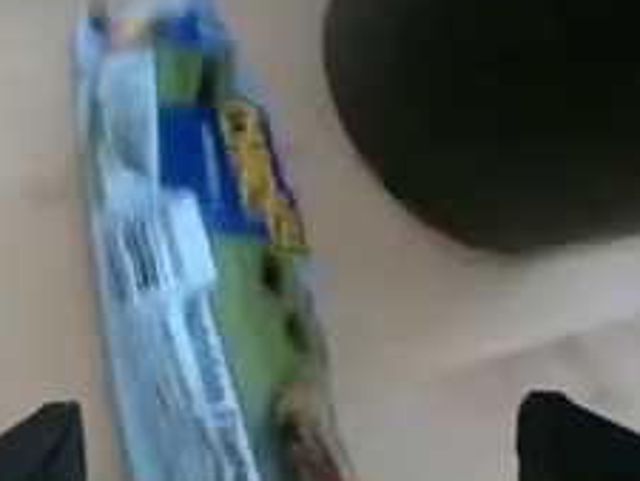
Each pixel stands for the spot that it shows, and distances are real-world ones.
Prompt: How far are the spot at (41, 434) and the spot at (385, 399) from each other? Tell me briefly.
Response: About 95 millimetres, straight-line.

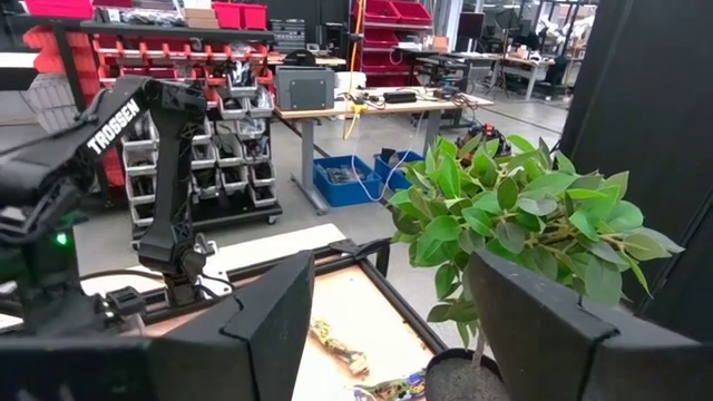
Prompt: How far are the spot at (20, 49) and the spot at (665, 195) from each other? Tell me briefly.
Response: About 5771 millimetres, straight-line.

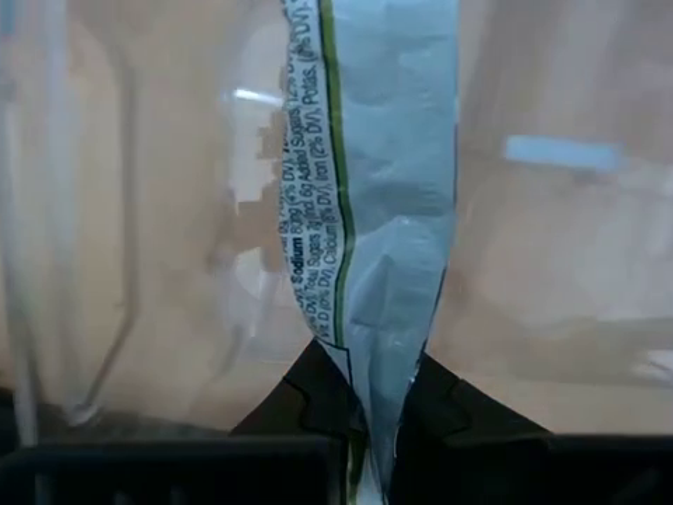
Prompt: How far are the spot at (104, 197) and the spot at (349, 163) from each other? Tell me briefly.
Response: About 132 millimetres, straight-line.

